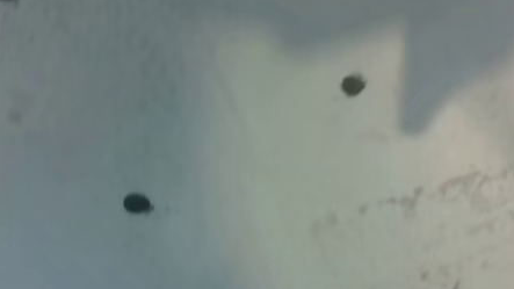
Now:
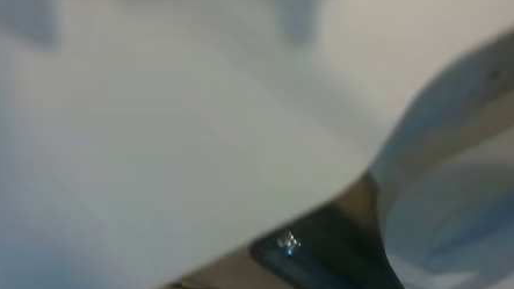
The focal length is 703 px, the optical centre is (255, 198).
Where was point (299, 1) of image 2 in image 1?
out of view
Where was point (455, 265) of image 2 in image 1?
out of view
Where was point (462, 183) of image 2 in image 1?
out of view
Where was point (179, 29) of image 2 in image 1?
out of view
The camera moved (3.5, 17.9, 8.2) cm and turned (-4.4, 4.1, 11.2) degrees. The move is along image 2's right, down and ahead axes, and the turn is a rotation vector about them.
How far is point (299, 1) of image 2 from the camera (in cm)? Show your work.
Same point in image 1: out of view, so can't triangulate
Depth by eye ≈ 20.8 cm
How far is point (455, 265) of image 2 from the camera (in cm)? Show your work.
Same point in image 1: out of view, so can't triangulate
Depth by eye ≈ 51.0 cm
